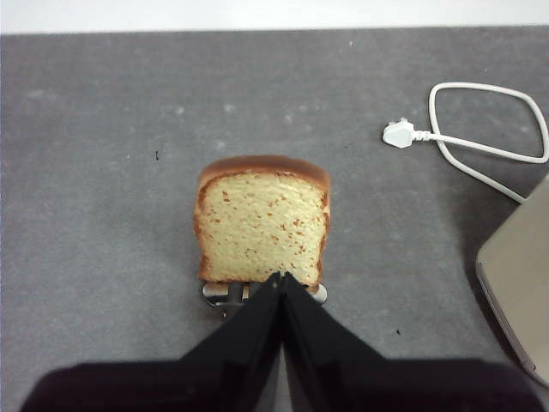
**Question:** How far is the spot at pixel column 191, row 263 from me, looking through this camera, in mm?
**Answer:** 381

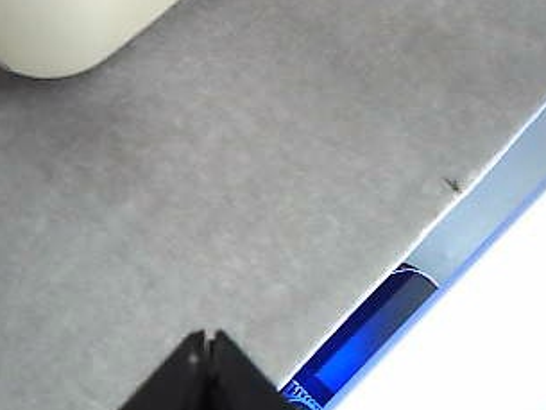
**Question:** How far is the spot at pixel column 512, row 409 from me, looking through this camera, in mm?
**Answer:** 436

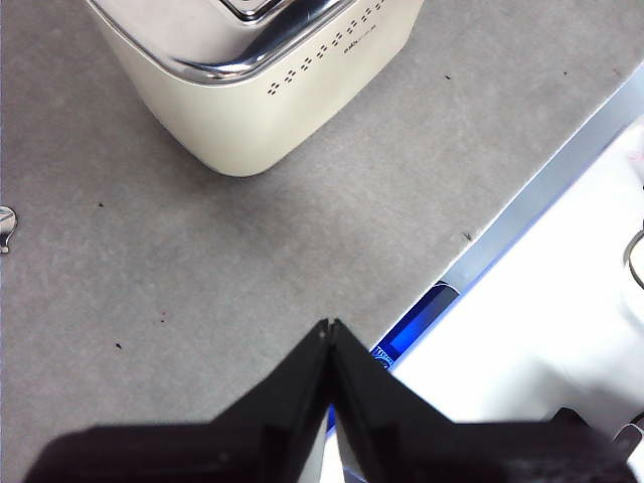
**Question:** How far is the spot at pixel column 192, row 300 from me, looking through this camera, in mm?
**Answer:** 392

